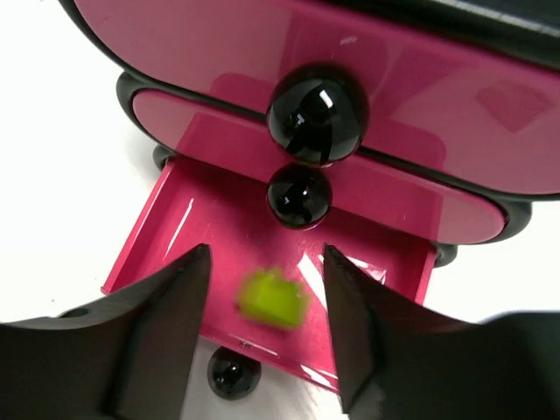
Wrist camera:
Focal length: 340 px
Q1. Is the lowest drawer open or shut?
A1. The lowest drawer is open.

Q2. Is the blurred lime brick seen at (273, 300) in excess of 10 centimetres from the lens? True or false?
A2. true

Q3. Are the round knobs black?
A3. Yes, the round knobs are glossy black.

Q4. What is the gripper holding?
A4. It doesn't appear to be holding anything, as there are gaps beside both fingers.

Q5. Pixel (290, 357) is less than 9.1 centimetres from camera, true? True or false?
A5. false

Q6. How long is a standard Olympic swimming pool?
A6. 50 metres

